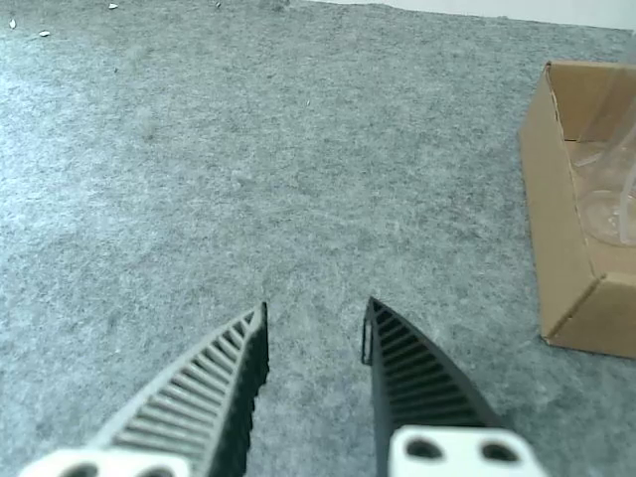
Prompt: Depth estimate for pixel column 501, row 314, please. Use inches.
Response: about 9.1 in

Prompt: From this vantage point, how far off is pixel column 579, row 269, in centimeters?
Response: about 19.4 cm

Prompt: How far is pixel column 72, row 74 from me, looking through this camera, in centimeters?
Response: about 37.5 cm

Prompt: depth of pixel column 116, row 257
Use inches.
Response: about 10.2 in

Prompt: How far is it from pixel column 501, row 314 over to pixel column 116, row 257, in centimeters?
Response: about 21.4 cm

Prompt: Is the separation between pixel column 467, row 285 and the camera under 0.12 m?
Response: no

